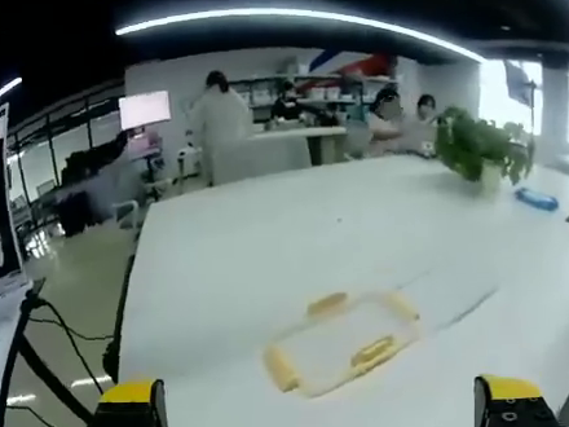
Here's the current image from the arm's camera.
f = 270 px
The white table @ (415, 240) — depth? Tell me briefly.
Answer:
I'd estimate 0.53 meters.
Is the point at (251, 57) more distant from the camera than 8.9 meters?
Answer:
No
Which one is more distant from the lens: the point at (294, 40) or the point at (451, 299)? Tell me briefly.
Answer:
The point at (294, 40), it's more distant.
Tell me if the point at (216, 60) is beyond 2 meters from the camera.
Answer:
Yes
